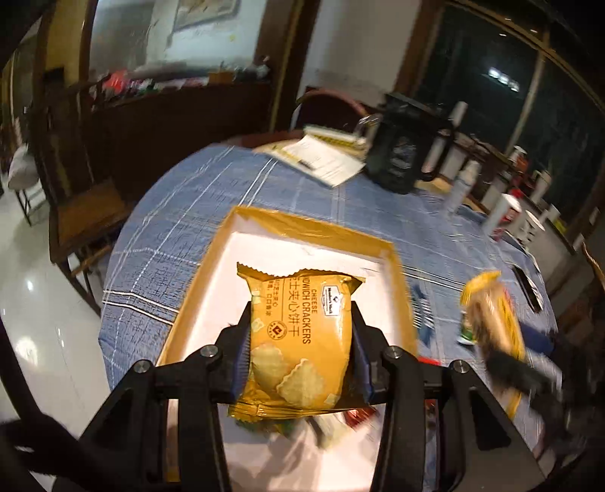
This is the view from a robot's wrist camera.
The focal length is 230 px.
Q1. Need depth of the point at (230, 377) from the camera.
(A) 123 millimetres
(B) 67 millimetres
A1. B

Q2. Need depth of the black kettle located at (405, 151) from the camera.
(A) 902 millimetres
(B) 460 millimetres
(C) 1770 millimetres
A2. B

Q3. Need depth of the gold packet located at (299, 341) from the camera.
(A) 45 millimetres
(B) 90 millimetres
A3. B

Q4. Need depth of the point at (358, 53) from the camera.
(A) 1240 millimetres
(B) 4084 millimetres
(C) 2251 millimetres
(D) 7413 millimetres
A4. A

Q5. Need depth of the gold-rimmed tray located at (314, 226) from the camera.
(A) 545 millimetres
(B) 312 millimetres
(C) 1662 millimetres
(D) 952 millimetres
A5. B

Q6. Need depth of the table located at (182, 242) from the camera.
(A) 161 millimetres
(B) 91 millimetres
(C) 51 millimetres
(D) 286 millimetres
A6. D

